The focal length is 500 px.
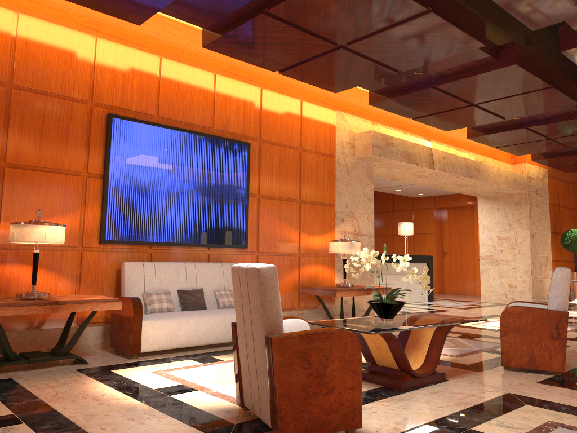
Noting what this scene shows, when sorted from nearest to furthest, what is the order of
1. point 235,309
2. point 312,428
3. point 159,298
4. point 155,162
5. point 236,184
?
point 312,428 < point 235,309 < point 159,298 < point 155,162 < point 236,184

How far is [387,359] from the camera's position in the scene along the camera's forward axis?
407 cm

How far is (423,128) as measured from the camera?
1005 cm

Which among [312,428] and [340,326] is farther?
[340,326]

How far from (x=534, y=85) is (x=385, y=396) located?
15.5 ft

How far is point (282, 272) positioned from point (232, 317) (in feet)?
5.40

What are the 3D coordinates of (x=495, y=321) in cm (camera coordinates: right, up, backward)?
(352, -213, -850)

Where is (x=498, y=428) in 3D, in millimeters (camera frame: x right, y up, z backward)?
(1269, -1399, -3010)

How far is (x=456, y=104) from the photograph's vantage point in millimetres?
7284

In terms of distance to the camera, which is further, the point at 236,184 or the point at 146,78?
the point at 236,184

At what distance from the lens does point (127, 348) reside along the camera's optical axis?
16.1 feet

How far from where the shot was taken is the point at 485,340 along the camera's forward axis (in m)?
6.44

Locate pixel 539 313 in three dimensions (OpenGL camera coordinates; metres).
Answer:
(2.28, -1.06, -4.54)

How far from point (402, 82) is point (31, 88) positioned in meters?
4.48

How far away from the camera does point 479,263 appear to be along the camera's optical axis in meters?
13.1

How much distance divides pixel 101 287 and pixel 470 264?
484 inches

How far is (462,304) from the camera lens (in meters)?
11.8

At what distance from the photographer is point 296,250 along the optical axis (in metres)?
7.40

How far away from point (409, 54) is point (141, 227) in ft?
11.8

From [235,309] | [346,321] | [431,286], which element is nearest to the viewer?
[235,309]

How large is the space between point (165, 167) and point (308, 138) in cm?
257

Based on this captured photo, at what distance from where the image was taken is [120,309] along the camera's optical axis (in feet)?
15.3

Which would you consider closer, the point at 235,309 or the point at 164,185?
the point at 235,309
